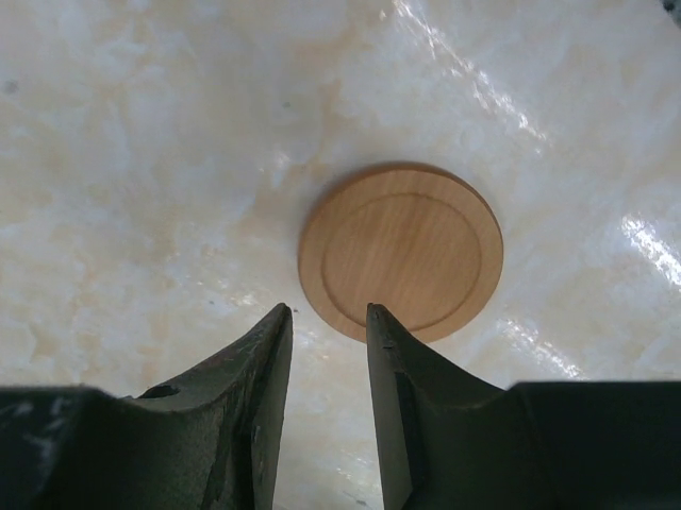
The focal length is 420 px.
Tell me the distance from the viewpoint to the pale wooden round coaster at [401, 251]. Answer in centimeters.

18.4 cm from the camera.

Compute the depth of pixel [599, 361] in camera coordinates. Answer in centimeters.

Somewhere near 21.4 cm.

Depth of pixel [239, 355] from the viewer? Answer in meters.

I'd say 0.096 m.

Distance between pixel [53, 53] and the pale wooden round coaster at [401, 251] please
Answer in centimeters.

That's roughly 15.5 cm.

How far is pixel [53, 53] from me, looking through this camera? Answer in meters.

Around 0.153 m.

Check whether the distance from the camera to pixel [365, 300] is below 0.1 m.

No

